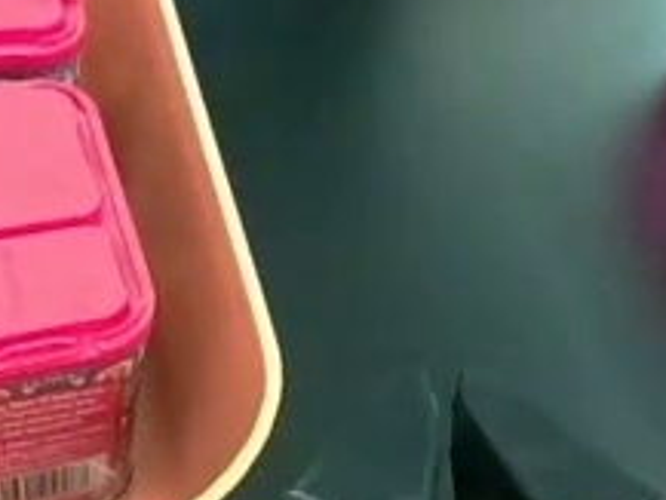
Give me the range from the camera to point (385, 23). Approximately 36.7 cm
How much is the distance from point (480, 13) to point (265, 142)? Approximately 11.3 cm
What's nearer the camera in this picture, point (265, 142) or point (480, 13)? Point (265, 142)
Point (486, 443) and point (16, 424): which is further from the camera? Point (16, 424)
